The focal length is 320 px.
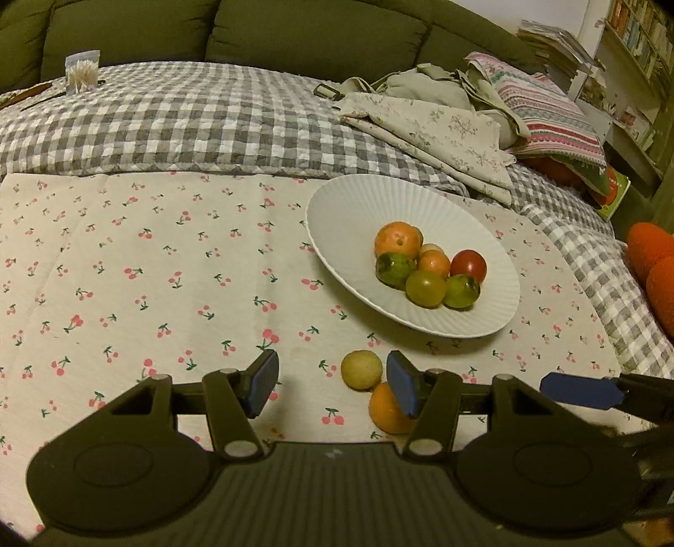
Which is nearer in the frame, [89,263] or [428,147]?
[89,263]

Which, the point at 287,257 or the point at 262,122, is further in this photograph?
the point at 262,122

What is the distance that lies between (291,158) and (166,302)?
22.9 centimetres

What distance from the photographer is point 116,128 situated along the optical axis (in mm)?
286

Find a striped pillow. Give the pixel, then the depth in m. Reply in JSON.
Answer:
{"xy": [544, 105], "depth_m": 0.512}

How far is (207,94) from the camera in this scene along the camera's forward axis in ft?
1.180

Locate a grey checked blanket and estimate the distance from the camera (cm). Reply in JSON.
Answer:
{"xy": [190, 122], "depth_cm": 32.0}

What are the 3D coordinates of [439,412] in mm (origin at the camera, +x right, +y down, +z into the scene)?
(28, 34, 75)

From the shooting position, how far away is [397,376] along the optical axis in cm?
12.1

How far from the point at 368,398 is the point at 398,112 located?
52.1cm

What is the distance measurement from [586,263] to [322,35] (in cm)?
79.1

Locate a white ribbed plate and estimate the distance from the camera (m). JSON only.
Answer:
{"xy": [337, 211], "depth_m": 0.291}

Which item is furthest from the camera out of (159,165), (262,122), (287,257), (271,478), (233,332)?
(262,122)

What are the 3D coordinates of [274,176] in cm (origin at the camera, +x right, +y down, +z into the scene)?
(-6.9, -12.6, 35.1)

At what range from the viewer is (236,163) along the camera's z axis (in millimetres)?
336

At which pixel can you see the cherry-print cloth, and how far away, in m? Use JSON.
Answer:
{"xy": [148, 274], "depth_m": 0.223}

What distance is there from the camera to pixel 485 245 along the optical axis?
1.025ft

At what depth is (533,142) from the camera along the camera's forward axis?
514 mm

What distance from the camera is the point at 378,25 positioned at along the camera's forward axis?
25.06 inches

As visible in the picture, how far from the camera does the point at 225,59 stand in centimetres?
64.0

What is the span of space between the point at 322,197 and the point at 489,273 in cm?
18.1
